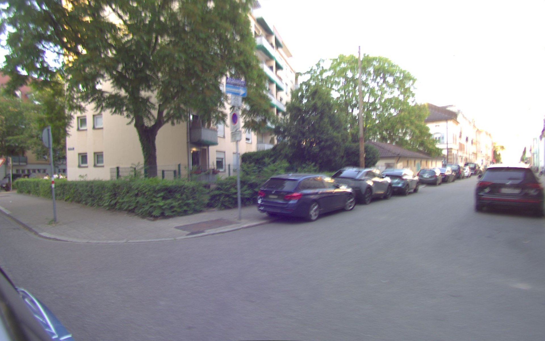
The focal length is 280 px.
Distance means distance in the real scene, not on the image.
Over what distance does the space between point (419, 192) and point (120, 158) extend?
19.9m

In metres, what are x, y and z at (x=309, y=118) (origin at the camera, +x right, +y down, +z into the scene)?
(2.57, -3.09, 17.63)

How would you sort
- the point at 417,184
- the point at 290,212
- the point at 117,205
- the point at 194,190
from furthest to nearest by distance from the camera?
1. the point at 417,184
2. the point at 117,205
3. the point at 194,190
4. the point at 290,212

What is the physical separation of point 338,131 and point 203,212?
35.7 ft

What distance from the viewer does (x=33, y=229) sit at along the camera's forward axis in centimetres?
813

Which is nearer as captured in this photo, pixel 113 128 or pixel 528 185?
pixel 528 185

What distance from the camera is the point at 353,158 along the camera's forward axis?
21.6m

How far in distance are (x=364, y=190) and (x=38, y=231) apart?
11533 millimetres

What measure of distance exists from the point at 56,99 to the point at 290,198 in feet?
51.4

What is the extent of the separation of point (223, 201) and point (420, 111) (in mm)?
37001

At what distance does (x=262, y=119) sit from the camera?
14.6 meters

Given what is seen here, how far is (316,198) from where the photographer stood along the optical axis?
29.1 ft

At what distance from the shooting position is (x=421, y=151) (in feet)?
115

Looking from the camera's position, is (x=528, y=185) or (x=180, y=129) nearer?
(x=528, y=185)

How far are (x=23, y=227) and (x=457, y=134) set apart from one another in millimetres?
64040

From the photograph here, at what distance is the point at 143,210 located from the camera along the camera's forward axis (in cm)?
921

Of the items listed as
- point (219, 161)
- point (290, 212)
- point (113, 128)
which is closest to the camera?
point (290, 212)

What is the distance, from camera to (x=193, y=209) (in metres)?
9.93

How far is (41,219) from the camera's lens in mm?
9596

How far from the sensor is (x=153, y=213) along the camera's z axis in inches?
378

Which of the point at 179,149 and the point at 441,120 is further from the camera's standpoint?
the point at 441,120

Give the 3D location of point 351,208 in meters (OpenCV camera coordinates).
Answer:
(3.15, 1.43, 10.74)

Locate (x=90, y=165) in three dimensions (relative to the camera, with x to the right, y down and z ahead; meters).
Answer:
(-13.40, -0.30, 21.38)
